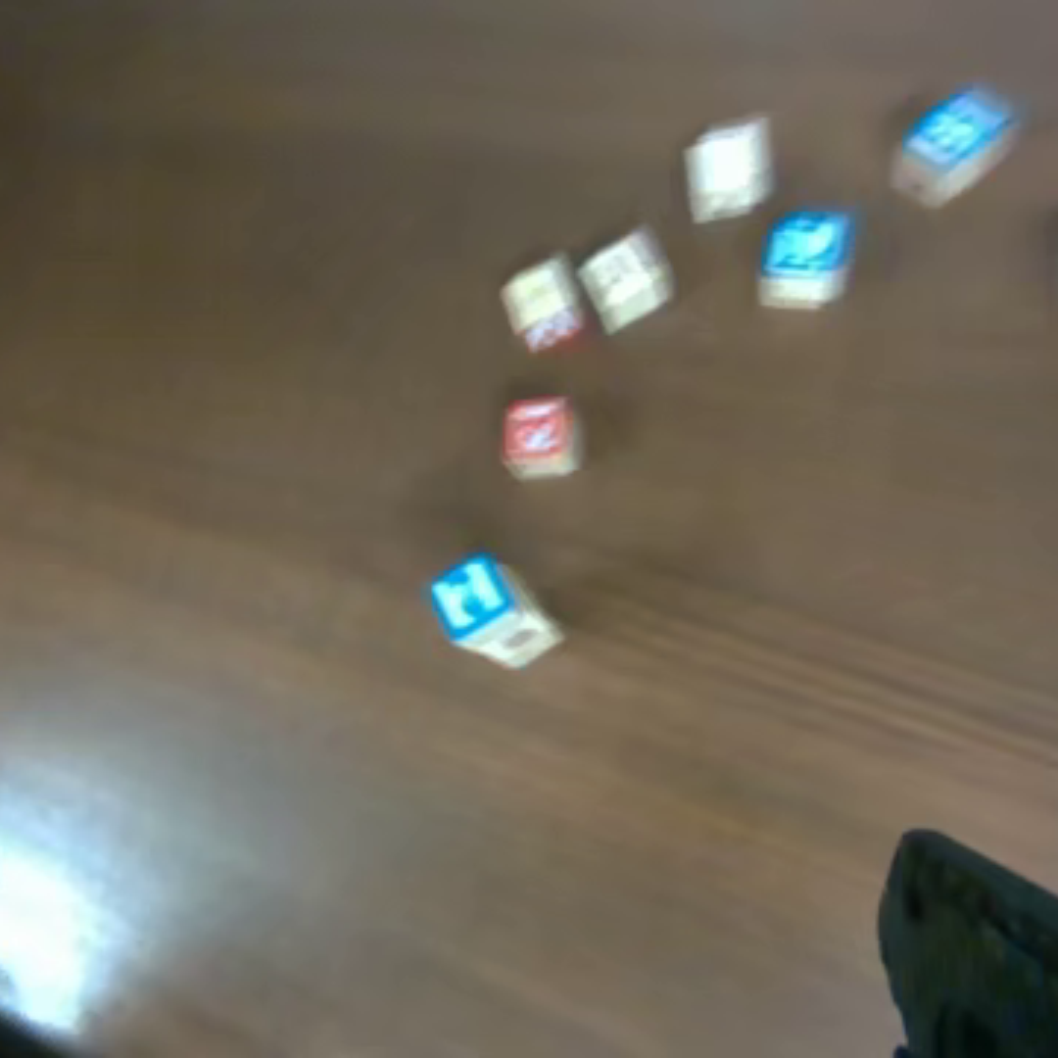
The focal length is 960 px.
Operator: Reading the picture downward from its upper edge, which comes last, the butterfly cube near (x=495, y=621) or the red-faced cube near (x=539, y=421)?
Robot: the butterfly cube
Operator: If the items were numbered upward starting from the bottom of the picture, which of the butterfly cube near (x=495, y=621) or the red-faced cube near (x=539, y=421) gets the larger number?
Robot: the red-faced cube
